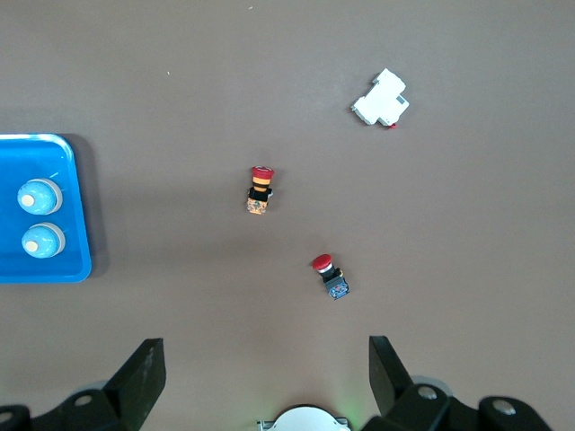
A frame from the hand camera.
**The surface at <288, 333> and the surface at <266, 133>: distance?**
Best guess: 38.2 cm.

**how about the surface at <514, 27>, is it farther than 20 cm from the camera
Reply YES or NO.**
YES.

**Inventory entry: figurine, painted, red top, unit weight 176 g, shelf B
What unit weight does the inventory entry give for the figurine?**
The entry gives a unit weight of 176 g.

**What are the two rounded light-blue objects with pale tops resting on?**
The blue tray

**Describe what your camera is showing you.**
A gray surface holds a blue tray with two rounded light-blue objects, two small figurines with red tops, and a white plastic device, with black gripper fingers and part of a white domed object at the bottom edge.

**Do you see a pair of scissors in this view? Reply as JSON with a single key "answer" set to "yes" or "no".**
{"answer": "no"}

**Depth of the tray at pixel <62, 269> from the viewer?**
Around 63.5 cm.

